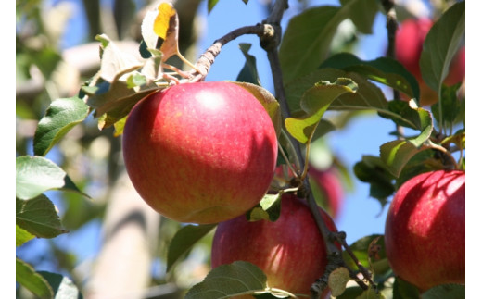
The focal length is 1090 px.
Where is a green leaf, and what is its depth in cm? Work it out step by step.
Pixel: (344, 101)
Opposite edges: (287, 84), (400, 117)
Size in pixels = √((400 - 287)² + (117 - 84)²) = 118 px
True size ≈ 7.3 cm
Depth = focal length · true size / size in pixels = 1090 · 7.3 / 118 = 67.4 cm
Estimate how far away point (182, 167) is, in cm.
54.7
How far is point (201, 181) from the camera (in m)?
0.55
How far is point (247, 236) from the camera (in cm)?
62.6
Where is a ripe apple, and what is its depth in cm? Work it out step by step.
Pixel: (200, 152)
Opposite edges: (122, 146), (276, 155)
Size in pixels = √((276 - 122)² + (155 - 146)²) = 154 px
True size ≈ 7.8 cm
Depth = focal length · true size / size in pixels = 1090 · 7.8 / 154 = 55.2 cm
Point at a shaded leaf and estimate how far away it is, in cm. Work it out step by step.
Pixel: (376, 71)
Opposite edges: (329, 57), (417, 84)
Size in pixels = √((417 - 329)² + (84 - 57)²) = 92 px
True size ≈ 5.9 cm
Depth = focal length · true size / size in pixels = 1090 · 5.9 / 92 = 69.9 cm
